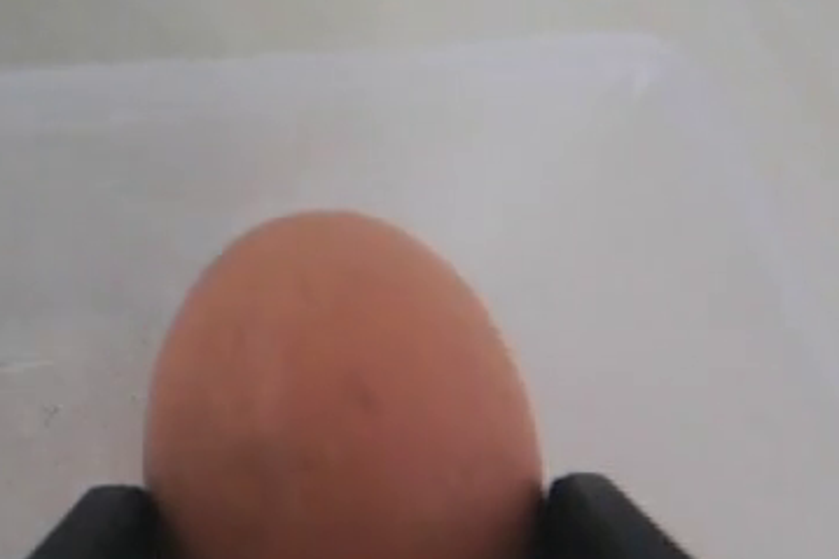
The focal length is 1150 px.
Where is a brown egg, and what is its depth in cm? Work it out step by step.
Location: (347, 466)
Opposite edges: (161, 522), (539, 459)
Size in pixels = √((539 - 161)² + (522 - 459)²) = 383 px
Actual size ≈ 3.7 cm
Distance from the camera = focal length · actual size / size in pixels = 1150 · 3.7 / 383 = 11.1 cm
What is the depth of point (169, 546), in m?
0.112
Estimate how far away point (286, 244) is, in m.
0.118
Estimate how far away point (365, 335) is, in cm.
10.8
